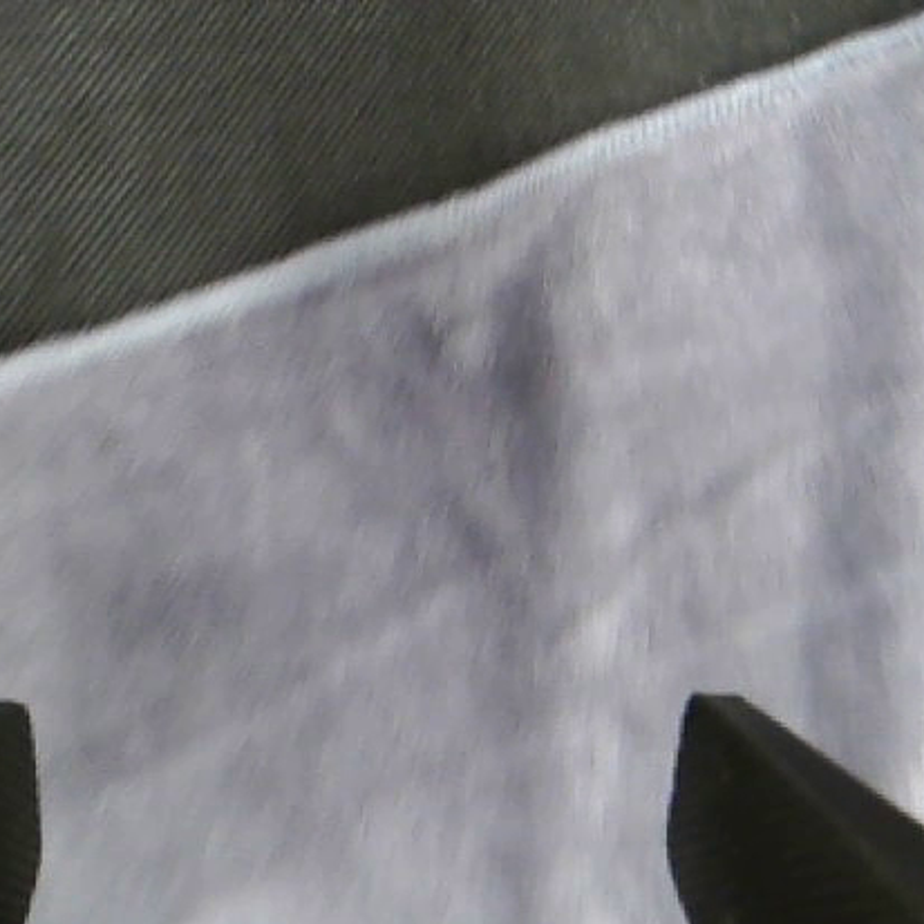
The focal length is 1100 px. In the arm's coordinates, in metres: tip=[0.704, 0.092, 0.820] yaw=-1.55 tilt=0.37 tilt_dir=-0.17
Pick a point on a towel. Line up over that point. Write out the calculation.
Towel: at (493, 585)
Spot straight below the gripper: (313, 672)
Offset right in the picture ≈ 0.031 m
Offset up in the picture ≈ 0.015 m
Picture right, in the arm's axes = (cos(yaw), sin(yaw)) = (cos(-1.55), sin(-1.55)) = (0.021, -1.000)
Picture up, in the arm's axes = (-sin(yaw), cos(yaw)) = (1.000, 0.021)
Move = offset right * picture right + offset up * picture up = 0.031 * (0.021, -1.000) + 0.015 * (1.000, 0.021) = (0.016, -0.031) m
Goal = tip + move = (0.704, 0.092) + (0.016, -0.031) = (0.720, 0.061) m
Length of the move = sqrt(0.016^2 + (-0.031)^2) = 0.035 m
Already lined up (within 0.02 m)? 0.035 >= 0.02, so no
